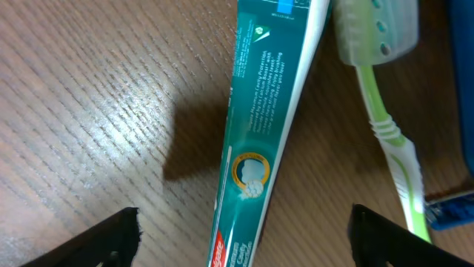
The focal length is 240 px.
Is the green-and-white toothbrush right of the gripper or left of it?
right

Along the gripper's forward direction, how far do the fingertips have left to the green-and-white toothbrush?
2.1 cm

